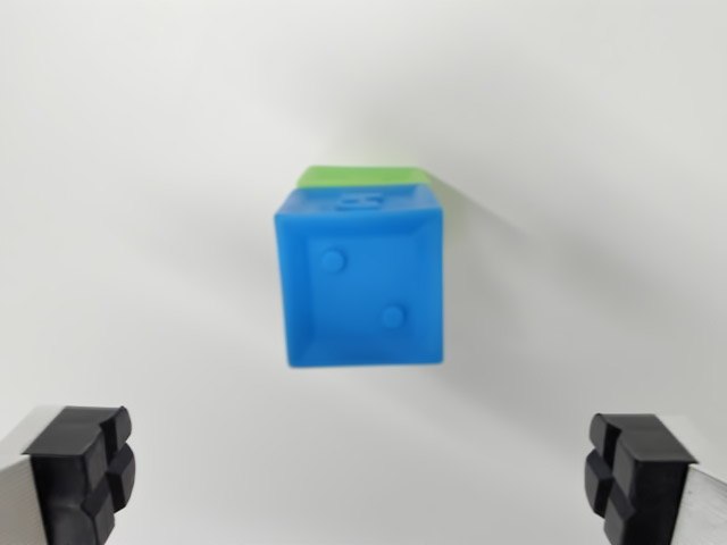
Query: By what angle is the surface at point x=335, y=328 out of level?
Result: 9 degrees
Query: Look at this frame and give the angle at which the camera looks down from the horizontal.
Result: 74 degrees
